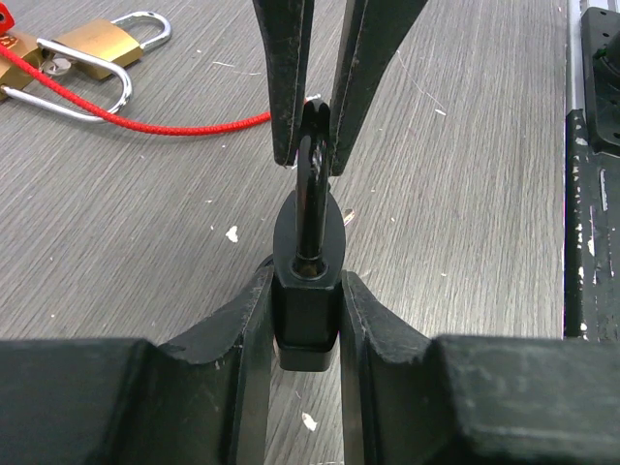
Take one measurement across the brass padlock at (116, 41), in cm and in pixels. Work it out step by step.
Physical span ≈ 7.3 cm
Edge pixels: (76, 50), (171, 31)
Span in pixels = √((171 - 76)² + (50 - 31)²) = 97 px
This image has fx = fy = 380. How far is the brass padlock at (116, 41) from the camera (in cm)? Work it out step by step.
Depth = focal length · physical span / span in pixels = 380 · 7.3 / 97 = 28.6 cm
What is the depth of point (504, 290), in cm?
21.6
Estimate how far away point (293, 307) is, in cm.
12.3
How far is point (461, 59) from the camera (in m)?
0.326
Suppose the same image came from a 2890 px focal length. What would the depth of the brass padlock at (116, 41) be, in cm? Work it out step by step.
Depth = focal length · physical span / span in pixels = 2890 · 7.3 / 97 = 217.5 cm
